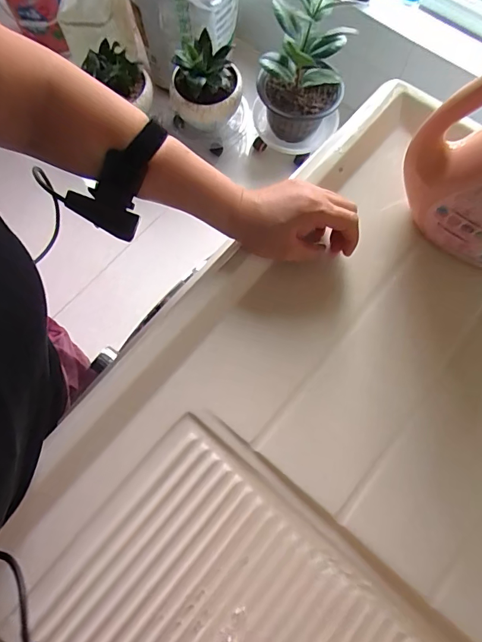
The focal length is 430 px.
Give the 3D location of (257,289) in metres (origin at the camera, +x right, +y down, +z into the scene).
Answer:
(0.017, -0.033, 0.444)

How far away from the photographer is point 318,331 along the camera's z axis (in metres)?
0.442

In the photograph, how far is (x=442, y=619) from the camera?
0.383 meters

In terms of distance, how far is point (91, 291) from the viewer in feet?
4.628

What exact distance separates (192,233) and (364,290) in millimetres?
1020

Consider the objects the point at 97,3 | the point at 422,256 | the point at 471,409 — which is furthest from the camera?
the point at 97,3

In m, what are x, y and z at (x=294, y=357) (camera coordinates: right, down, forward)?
(0.053, 0.036, 0.437)

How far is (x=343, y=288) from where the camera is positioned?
0.444 meters

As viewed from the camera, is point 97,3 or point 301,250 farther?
point 97,3

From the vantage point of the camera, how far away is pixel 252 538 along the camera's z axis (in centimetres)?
39.8

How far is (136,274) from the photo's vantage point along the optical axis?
56.12 inches

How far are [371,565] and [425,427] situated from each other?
0.134 metres

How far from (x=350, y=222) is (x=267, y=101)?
3.684 ft

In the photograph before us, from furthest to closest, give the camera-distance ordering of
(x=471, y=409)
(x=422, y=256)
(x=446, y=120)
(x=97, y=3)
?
(x=97, y=3)
(x=422, y=256)
(x=471, y=409)
(x=446, y=120)

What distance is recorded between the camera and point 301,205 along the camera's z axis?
1.364 feet

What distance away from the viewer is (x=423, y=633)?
38.6cm

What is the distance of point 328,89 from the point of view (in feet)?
4.336

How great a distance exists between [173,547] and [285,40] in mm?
1377

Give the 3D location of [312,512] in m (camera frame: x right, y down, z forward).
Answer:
(0.065, 0.174, 0.405)

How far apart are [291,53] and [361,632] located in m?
1.404

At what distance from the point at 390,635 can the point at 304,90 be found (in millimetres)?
1374

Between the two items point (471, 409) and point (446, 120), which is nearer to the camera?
point (446, 120)
